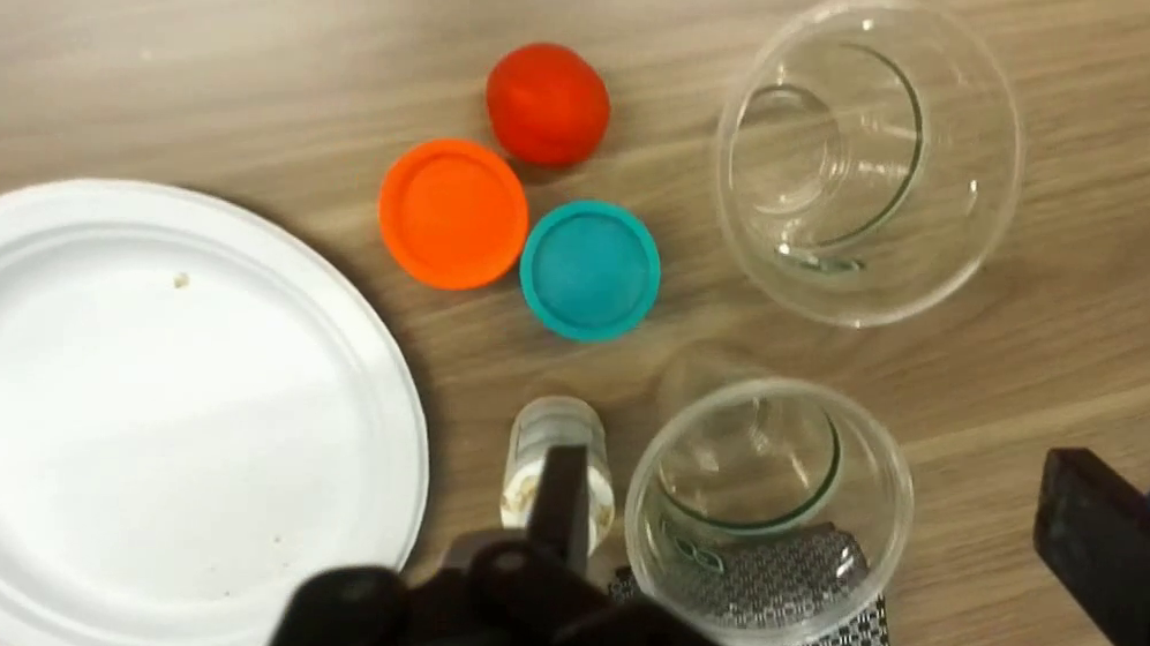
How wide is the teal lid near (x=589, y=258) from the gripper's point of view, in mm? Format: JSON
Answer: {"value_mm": 50}
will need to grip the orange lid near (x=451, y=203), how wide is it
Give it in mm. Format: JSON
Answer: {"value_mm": 50}
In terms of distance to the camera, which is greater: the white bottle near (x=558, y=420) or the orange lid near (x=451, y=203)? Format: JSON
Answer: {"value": "white bottle"}
